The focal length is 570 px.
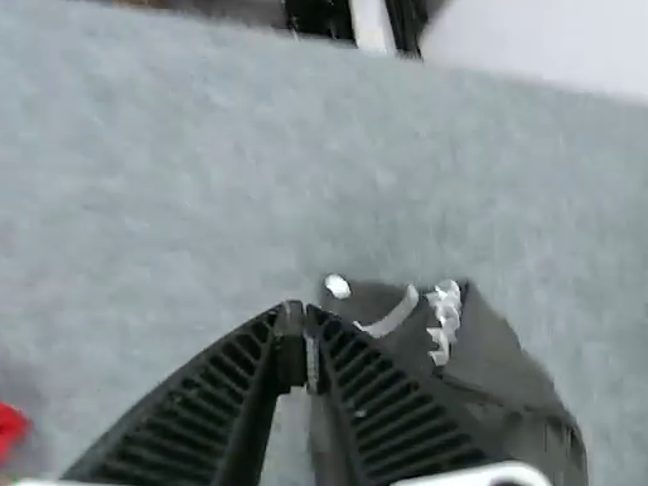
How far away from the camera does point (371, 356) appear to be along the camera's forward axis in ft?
0.368

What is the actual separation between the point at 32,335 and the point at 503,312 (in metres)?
0.299

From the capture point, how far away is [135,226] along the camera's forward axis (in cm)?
36.1

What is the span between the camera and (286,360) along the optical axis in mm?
122

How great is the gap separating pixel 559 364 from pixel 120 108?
348 millimetres

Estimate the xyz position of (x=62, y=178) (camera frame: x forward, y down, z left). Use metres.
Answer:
(0.362, -0.041, 0.164)

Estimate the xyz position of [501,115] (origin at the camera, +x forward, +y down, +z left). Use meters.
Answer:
(0.477, -0.107, -0.148)

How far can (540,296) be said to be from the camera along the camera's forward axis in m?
0.419

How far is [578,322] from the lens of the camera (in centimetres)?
41.9

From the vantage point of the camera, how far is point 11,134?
365 mm

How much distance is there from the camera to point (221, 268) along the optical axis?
0.363m

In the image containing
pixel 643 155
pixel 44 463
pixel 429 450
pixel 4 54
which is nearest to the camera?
pixel 429 450

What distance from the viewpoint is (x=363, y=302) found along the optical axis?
374mm

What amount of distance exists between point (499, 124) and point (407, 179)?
4.24 inches

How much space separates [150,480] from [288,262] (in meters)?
0.295

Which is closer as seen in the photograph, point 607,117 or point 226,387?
point 226,387

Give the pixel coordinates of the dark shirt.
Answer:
(480, 363)

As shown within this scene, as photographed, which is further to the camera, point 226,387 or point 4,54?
point 4,54
